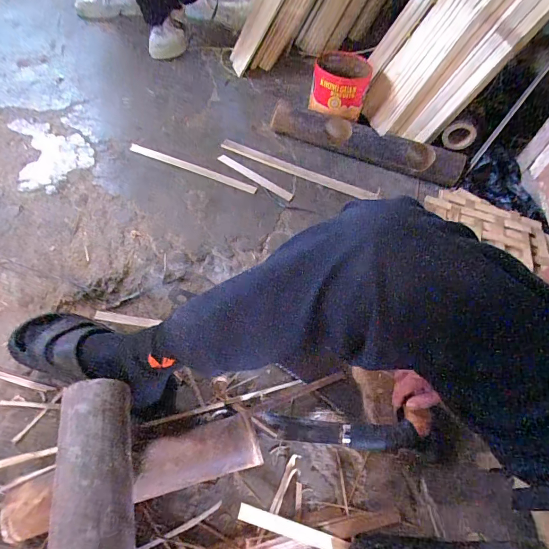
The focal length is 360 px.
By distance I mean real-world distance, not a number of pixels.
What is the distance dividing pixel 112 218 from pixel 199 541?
2.005ft

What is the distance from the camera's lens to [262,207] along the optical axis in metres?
0.823

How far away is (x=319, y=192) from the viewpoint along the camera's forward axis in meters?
0.864

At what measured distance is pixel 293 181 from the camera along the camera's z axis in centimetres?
87.5

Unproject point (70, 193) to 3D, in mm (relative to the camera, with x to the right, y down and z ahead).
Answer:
(-455, -182, 803)

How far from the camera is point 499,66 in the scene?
2.605 feet

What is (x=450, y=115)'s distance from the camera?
86.6 centimetres

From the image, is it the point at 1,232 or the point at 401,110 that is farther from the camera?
the point at 401,110

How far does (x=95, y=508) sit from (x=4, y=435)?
237mm

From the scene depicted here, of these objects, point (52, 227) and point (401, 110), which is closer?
point (52, 227)

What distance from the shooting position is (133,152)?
0.890 metres

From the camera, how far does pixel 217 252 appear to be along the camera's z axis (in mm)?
738

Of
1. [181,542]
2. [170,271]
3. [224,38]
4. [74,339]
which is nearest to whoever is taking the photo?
[181,542]

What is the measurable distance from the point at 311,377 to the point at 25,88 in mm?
1126

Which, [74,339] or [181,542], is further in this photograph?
[74,339]

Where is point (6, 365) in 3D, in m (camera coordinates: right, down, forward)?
(-0.420, 0.143, 0.563)

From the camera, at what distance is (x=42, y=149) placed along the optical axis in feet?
2.858

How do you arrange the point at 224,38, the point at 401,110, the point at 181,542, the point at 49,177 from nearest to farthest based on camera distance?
the point at 181,542, the point at 49,177, the point at 401,110, the point at 224,38

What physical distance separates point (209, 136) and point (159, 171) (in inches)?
7.12

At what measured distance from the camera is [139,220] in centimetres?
77.5

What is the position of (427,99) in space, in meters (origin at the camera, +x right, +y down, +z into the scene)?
(0.372, -0.425, 0.876)

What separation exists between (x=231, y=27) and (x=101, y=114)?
714 millimetres

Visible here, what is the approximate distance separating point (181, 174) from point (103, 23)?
0.819 meters
